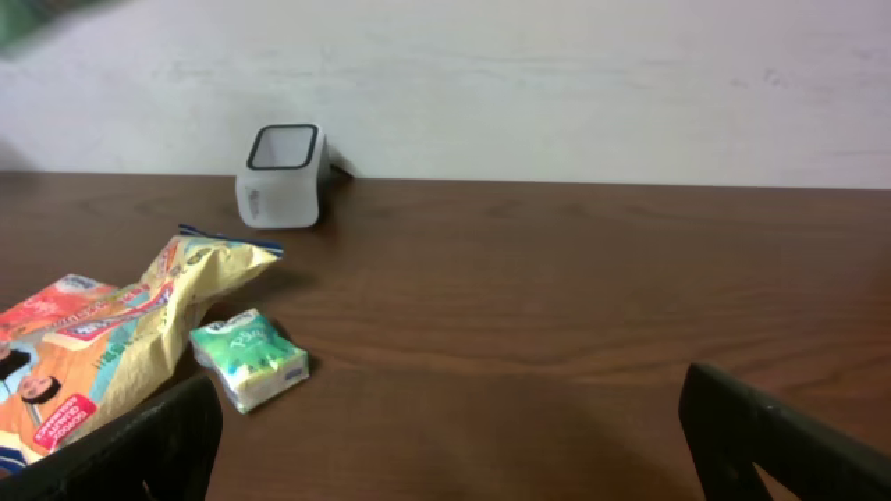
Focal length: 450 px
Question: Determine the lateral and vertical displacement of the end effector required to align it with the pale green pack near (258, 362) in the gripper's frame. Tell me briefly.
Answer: The gripper should go 11.9 centimetres left and 11.6 centimetres down.

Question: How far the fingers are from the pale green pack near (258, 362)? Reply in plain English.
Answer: Straight-line range from the fingertips to the pale green pack near (258, 362): 23.1 centimetres.

